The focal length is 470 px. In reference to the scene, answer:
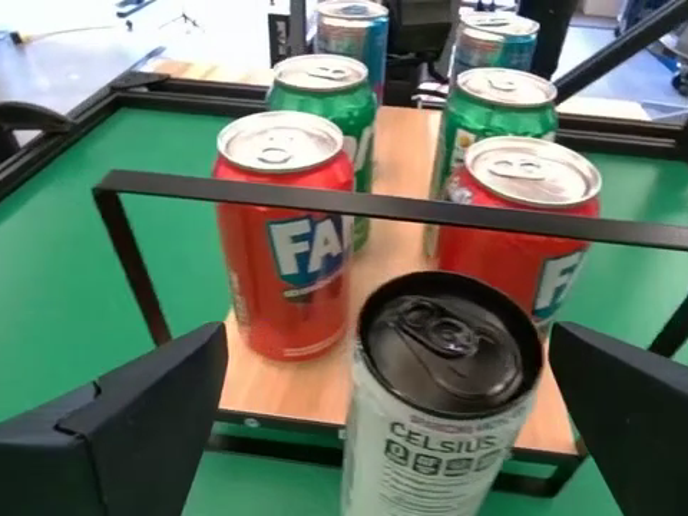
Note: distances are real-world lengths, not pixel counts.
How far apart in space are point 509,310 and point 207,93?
1.967ft

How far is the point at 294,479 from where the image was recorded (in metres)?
0.26

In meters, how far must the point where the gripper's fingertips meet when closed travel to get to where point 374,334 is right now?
0.02

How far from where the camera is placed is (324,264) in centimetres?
21.0

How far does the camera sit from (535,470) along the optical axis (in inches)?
10.47

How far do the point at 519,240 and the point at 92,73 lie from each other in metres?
3.22

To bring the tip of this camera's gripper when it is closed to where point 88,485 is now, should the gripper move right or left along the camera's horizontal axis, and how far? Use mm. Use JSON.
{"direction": "left", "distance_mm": 44}

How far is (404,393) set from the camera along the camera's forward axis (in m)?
0.12

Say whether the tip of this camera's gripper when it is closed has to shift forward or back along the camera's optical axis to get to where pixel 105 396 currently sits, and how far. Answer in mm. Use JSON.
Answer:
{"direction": "back", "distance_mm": 40}

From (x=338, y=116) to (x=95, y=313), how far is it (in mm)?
235

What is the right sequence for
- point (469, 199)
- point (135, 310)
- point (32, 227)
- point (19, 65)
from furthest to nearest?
point (19, 65), point (32, 227), point (135, 310), point (469, 199)

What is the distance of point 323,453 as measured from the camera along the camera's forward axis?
27.2cm

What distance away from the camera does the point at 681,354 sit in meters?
0.34

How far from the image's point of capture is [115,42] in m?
3.23

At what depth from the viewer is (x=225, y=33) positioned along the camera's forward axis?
3.20 metres

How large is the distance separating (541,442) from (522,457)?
0.01 metres

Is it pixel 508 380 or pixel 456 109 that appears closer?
pixel 508 380

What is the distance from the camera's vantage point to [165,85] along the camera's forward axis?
25.08 inches

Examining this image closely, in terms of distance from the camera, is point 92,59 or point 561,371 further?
point 92,59

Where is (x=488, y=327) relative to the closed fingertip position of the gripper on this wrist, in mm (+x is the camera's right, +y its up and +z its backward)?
(31, 0, -26)

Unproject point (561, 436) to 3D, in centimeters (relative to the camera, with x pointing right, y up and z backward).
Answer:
(11.1, -9.1, -23.3)

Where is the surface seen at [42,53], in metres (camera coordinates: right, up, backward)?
(-1.944, 1.316, -2.983)

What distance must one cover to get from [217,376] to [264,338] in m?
0.14

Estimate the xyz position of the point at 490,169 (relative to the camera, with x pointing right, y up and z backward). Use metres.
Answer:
(0.059, 0.035, -0.186)

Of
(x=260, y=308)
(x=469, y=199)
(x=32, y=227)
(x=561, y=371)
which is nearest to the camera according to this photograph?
(x=561, y=371)

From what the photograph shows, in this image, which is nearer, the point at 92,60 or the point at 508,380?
the point at 508,380

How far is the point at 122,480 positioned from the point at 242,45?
335.9 centimetres
